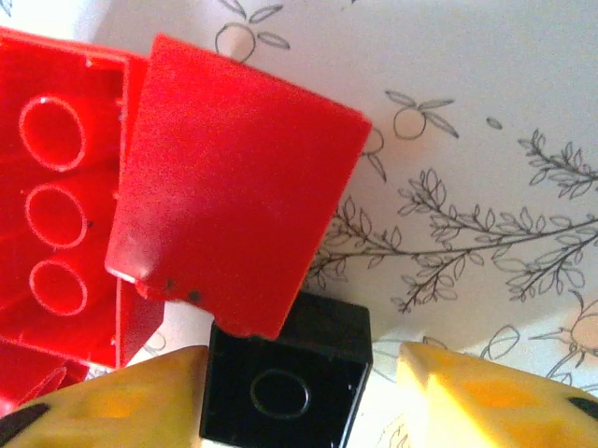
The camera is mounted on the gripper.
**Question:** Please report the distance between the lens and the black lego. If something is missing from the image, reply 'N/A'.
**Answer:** 7.7 cm.

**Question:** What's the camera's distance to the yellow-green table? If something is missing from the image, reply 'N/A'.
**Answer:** N/A

